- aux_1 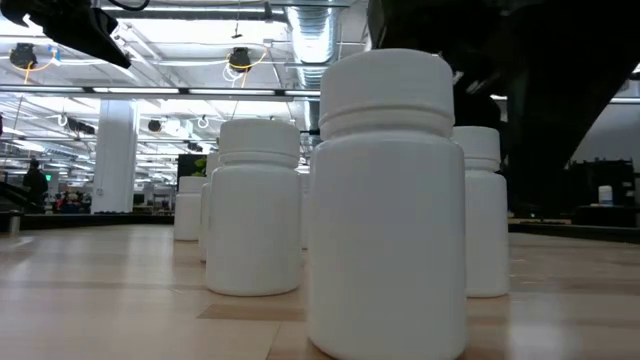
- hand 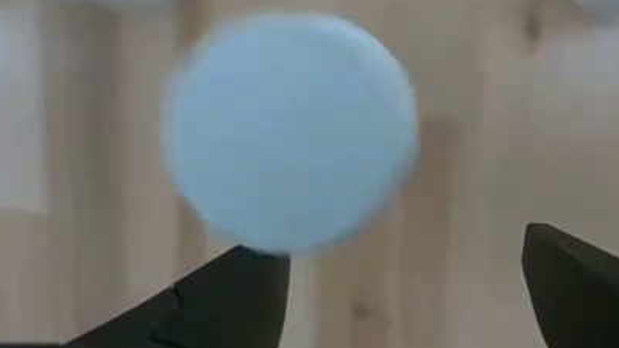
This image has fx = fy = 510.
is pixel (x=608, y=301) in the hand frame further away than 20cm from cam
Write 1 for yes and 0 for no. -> 0
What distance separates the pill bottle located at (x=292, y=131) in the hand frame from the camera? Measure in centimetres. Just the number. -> 7.3
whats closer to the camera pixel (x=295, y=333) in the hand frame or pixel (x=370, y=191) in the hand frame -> pixel (x=370, y=191) in the hand frame
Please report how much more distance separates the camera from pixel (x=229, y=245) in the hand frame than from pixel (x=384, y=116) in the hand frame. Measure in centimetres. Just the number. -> 8.6
